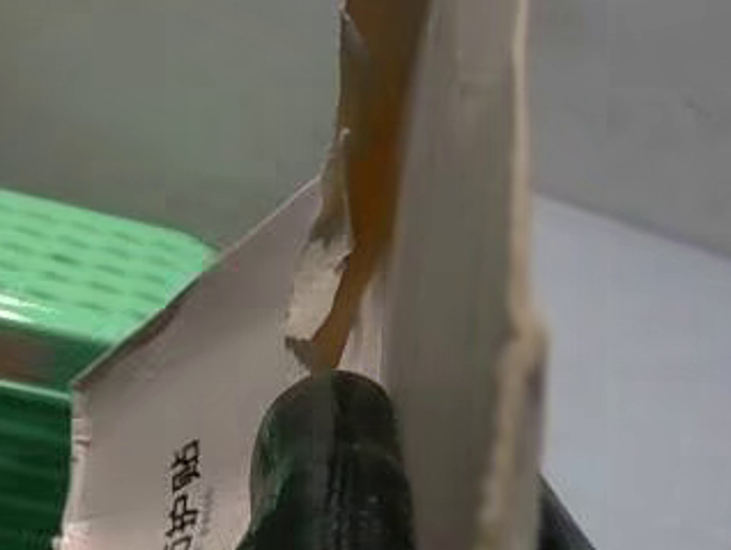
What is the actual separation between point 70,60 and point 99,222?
19.1 cm

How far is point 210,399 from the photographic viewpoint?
0.162 meters

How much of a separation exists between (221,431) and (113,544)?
0.028 metres

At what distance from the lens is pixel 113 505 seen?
0.548ft

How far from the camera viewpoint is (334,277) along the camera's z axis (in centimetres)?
13.8

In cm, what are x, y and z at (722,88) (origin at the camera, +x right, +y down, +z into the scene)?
(33.6, -17.3, 91.0)

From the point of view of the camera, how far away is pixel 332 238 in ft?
0.460

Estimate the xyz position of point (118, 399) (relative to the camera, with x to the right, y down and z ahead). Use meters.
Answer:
(-0.052, 0.026, 0.194)

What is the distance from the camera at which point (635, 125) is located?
36.32 inches

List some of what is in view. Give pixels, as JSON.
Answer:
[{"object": "carton scrap", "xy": [440, 279]}]

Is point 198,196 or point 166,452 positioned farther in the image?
point 198,196

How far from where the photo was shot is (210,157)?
0.953 meters

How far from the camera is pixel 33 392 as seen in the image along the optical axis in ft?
2.312

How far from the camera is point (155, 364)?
18.8 cm

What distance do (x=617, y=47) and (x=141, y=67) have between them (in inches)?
18.11

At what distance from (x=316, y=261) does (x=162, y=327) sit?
64 millimetres
